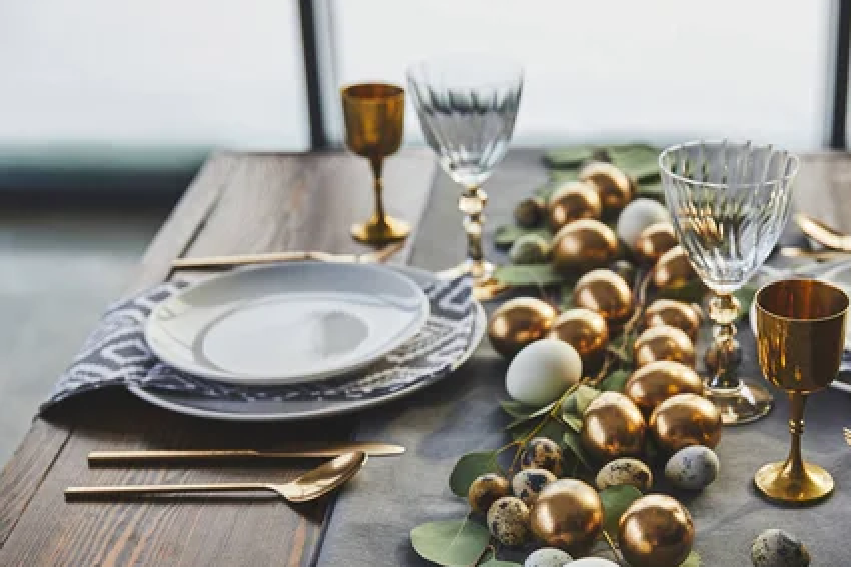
Euclidean the gold knife @ (241, 453)–the fluted glass goblet @ (727, 243) - 1.2 ft.
the white plate @ (307, 405) range from camera - 4.8 ft.
depth to the gray fabric napkin @ (379, 377) - 5.0 ft.
the gold spoon @ (283, 489) ↔ the white plate @ (307, 405) distance - 0.4 ft.
the gold knife @ (241, 453) depth value - 4.7 ft.
spatial distance the gray fabric napkin @ (379, 377) to the surface at (733, 527) - 1.1 ft.
depth to the fluted glass goblet @ (727, 243) - 4.8 ft.
